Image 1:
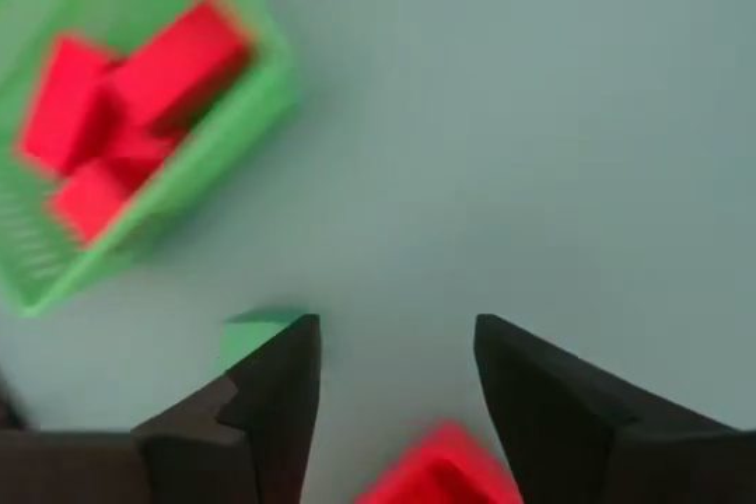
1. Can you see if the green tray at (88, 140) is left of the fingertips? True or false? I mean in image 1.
true
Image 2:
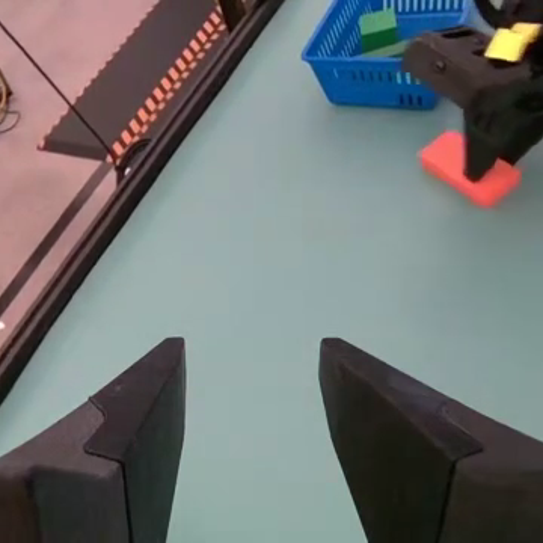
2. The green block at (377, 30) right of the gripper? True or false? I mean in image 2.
true
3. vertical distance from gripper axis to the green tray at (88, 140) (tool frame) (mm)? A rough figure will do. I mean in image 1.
36 up
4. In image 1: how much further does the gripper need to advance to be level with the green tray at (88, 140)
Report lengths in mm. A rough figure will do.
105
